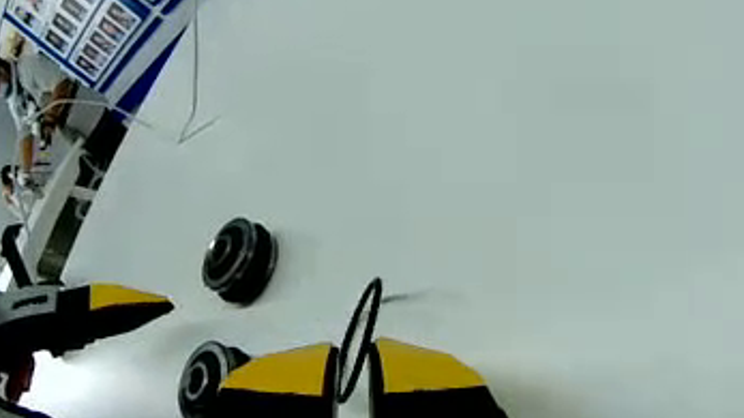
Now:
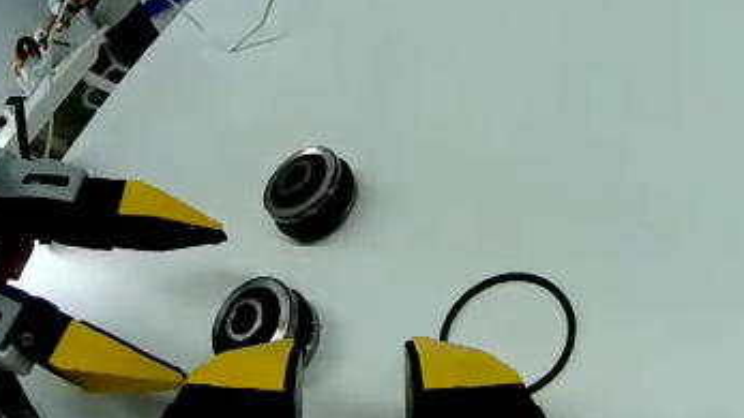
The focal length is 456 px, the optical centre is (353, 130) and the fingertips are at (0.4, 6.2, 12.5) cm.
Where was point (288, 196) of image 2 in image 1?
[218, 267]
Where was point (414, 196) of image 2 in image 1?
[329, 238]
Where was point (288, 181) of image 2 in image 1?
[216, 254]
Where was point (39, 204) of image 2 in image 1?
[29, 321]
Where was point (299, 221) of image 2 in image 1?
[231, 287]
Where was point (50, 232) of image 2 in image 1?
[42, 344]
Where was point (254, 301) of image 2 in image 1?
[201, 364]
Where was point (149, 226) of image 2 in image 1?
[116, 313]
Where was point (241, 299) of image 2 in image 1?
[193, 364]
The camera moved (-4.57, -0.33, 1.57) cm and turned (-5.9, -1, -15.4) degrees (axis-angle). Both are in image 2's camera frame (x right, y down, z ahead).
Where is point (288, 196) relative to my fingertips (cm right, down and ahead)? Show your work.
Same point in image 1: (218, 267)
Lens distortion: too large to triangulate
Depth by eye ≈ 19.9 cm
Right of the camera = (x − centre x) × depth ÷ focal length = (288 − 353) × 19.9 ÷ 456 = -2.8 cm
Down from the camera = (y − centre y) × depth ÷ focal length = (196 − 130) × 19.9 ÷ 456 = 2.9 cm
Offset = (right, down, depth) − fingertips = (-2.8, 2.9, 19.9) − (0.4, 6.2, 12.5) = (-3.2, -3.3, 7.4) cm
Would closing now pinch that exact spot? no
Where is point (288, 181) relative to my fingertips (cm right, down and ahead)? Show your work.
Same point in image 1: (216, 254)
Lens distortion: too large to triangulate
Depth by eye ≈ 20.6 cm
Right of the camera = (x − centre x) × depth ÷ focal length = (288 − 353) × 20.6 ÷ 456 = -2.9 cm
Down from the camera = (y − centre y) × depth ÷ focal length = (181 − 130) × 20.6 ÷ 456 = 2.3 cm
Offset = (right, down, depth) − fingertips = (-2.9, 2.3, 20.6) − (0.4, 6.2, 12.5) = (-3.3, -3.9, 8.1) cm
Would closing now pinch that exact spot? no
